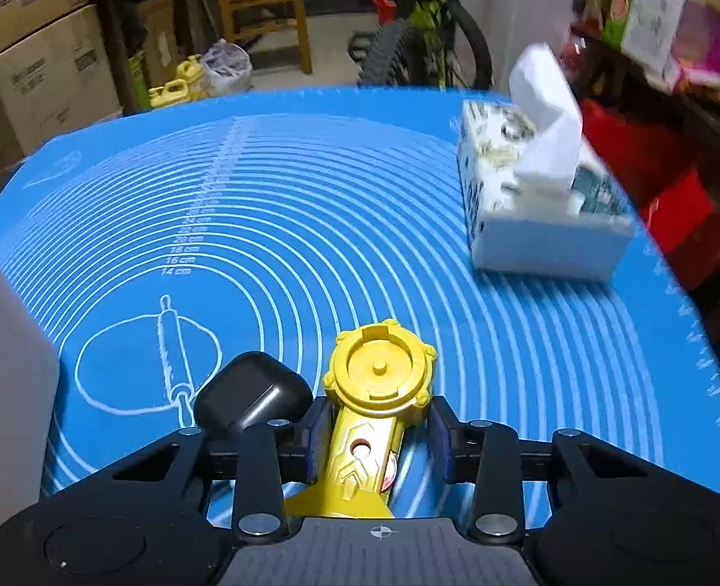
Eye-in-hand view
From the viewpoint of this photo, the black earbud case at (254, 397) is 5.5 inches away.
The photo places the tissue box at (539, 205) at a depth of 7.2 inches.
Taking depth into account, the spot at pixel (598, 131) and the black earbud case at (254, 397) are 35.3 inches apart.
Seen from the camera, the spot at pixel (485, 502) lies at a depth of 2.4 inches.
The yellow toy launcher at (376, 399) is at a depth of 5.0 inches.
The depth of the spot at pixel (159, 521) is 2.0 inches.
